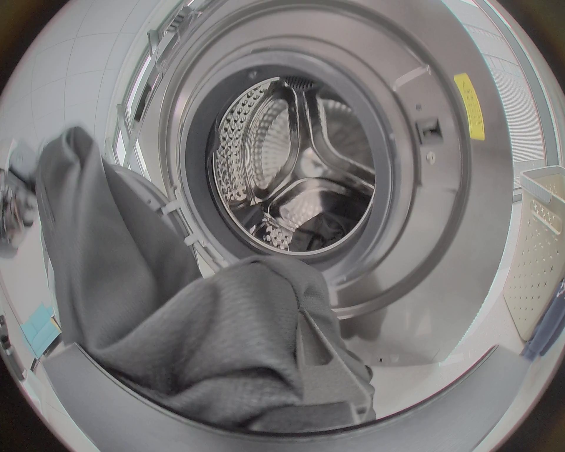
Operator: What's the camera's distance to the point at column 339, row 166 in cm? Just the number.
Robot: 37.9
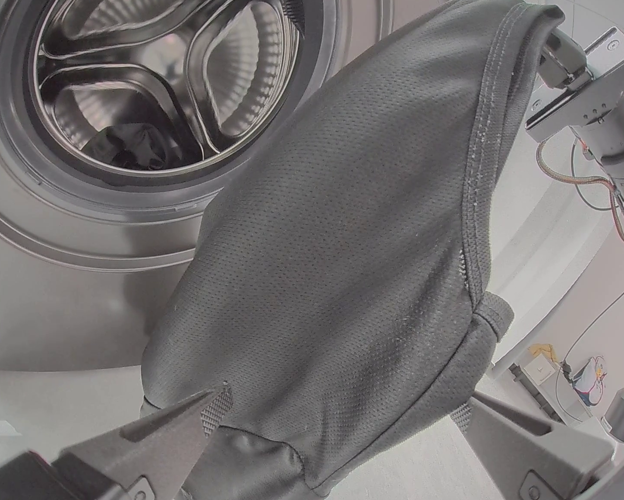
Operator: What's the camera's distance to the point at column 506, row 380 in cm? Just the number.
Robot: 119.9
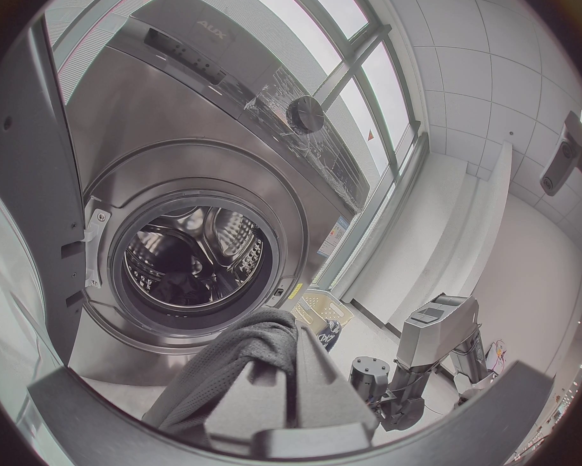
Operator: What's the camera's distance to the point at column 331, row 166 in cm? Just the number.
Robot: 29.9
